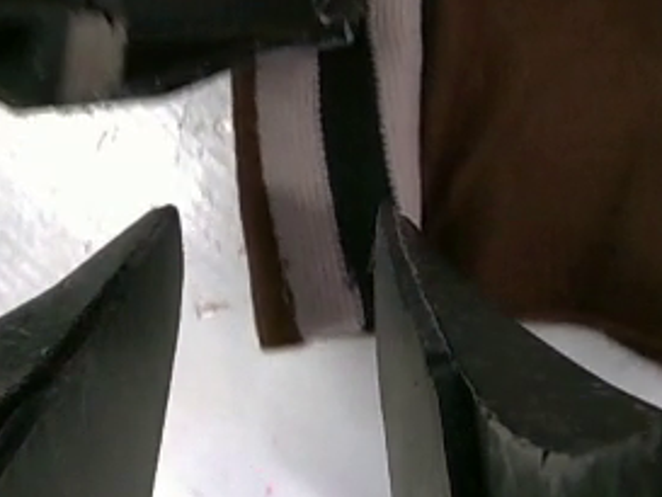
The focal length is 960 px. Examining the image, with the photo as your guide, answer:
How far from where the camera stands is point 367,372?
0.201 metres

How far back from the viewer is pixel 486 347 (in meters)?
0.094

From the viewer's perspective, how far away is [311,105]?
179 mm

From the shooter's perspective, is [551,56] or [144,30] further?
[551,56]

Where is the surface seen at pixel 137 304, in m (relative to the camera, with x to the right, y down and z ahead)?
(-0.023, 0.006, 0.116)

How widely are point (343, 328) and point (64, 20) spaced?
0.115 metres

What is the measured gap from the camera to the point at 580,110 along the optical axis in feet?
0.599

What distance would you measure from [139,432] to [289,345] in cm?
7.8

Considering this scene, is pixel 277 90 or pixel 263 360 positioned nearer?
pixel 277 90

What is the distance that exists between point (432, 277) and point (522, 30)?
3.33 inches

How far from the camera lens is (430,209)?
19.0 centimetres

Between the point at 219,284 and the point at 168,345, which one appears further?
the point at 219,284

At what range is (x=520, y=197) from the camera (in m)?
0.186

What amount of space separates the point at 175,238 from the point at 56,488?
0.064 metres

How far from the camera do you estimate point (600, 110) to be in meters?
0.182

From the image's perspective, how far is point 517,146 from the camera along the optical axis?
7.29 inches

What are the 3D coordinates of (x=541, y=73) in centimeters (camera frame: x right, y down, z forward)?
(4.1, -3.4, 18.2)

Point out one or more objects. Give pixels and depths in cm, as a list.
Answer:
- cuff (314,200): 18.4 cm
